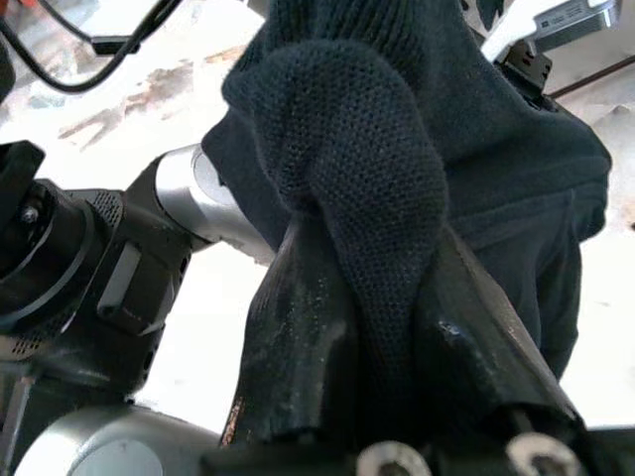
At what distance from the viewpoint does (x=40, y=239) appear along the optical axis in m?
0.20

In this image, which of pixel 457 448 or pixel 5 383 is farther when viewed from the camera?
pixel 5 383

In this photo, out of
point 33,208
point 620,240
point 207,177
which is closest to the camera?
point 33,208

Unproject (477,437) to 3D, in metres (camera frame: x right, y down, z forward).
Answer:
(0.027, 0.035, 0.067)

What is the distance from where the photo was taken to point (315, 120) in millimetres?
62

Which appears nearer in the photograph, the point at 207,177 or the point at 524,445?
the point at 524,445

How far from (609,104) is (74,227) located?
116.4cm

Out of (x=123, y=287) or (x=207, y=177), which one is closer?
(x=123, y=287)

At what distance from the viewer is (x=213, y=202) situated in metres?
0.27

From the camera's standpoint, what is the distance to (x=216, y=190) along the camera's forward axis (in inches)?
10.44

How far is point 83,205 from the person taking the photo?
0.745 ft

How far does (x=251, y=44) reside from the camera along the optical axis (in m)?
0.08

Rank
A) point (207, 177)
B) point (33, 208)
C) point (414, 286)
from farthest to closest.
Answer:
1. point (207, 177)
2. point (33, 208)
3. point (414, 286)

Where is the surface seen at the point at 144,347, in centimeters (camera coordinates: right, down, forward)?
(-10.4, 6.8, 23.7)

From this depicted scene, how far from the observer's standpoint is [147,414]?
0.22m

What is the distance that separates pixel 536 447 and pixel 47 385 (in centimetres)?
24.1

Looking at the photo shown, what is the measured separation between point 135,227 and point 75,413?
0.10 m

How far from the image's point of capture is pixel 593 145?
0.510 ft

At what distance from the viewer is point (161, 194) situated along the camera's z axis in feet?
0.92

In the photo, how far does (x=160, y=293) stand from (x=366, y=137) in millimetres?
214

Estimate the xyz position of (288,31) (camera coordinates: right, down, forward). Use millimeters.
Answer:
(-5, -35, 69)

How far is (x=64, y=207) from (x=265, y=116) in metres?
0.19

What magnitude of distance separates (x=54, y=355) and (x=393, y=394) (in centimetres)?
21.0
